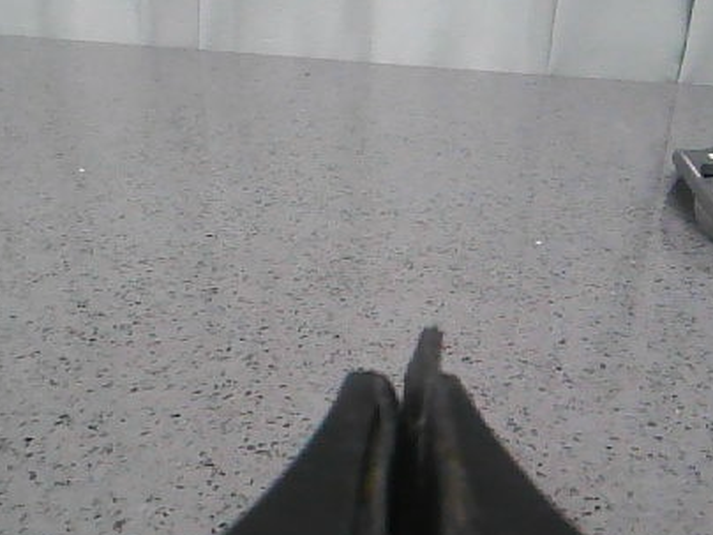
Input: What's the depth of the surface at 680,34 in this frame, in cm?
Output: 74.9 cm
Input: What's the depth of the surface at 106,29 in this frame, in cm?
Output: 81.2 cm
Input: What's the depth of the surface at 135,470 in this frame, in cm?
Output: 25.7 cm
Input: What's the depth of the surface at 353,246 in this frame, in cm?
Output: 40.7 cm
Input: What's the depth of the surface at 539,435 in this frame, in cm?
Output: 27.5 cm
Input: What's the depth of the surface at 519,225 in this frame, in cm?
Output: 43.9 cm
